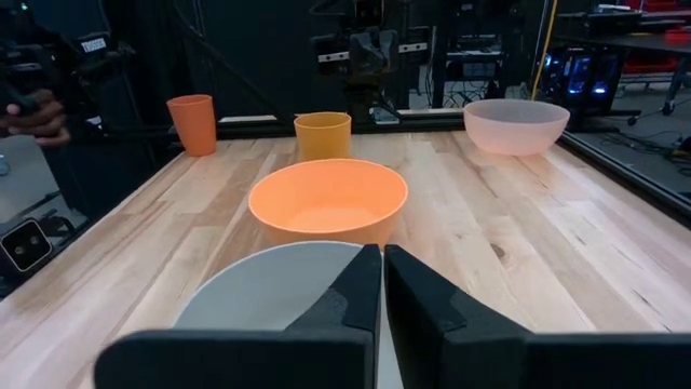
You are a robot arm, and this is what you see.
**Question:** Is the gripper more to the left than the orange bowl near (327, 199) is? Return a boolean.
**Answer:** false

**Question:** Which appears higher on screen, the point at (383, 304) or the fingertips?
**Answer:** the fingertips

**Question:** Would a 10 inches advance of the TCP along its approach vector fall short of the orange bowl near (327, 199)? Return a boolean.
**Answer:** true

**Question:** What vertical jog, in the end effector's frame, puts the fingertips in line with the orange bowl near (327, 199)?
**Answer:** down by 4.1 inches

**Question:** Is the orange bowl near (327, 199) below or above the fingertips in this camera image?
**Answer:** above

